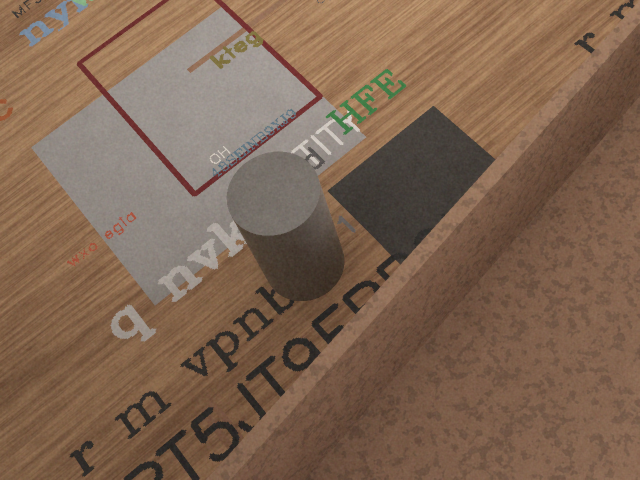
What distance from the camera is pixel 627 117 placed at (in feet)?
1.268

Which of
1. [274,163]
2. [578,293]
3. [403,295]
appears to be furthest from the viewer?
[578,293]

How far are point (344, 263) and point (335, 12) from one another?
14.3 cm

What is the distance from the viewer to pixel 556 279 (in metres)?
0.359

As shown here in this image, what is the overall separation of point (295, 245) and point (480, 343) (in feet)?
0.291

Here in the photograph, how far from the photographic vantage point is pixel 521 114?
402 millimetres

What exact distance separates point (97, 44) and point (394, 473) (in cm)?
27.9

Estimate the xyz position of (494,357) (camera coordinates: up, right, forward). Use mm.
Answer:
(-48, 71, 349)

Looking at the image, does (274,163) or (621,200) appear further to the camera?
(621,200)

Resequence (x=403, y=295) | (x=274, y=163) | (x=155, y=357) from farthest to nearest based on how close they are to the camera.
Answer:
(x=155, y=357)
(x=274, y=163)
(x=403, y=295)

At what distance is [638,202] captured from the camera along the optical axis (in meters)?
0.368

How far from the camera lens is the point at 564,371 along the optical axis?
0.342m

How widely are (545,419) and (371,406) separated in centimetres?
6.9

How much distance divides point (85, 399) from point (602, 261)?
230 millimetres

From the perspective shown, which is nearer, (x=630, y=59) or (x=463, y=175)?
(x=630, y=59)

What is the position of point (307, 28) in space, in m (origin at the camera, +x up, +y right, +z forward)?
(0.110, -0.006, 0.445)

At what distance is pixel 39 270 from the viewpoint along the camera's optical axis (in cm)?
40.8

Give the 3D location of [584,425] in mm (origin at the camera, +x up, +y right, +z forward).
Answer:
(-72, 102, 332)

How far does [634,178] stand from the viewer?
0.373 m

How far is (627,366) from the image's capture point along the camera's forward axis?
0.339 meters

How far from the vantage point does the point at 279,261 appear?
13.42 inches

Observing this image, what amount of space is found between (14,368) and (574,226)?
25.7 centimetres
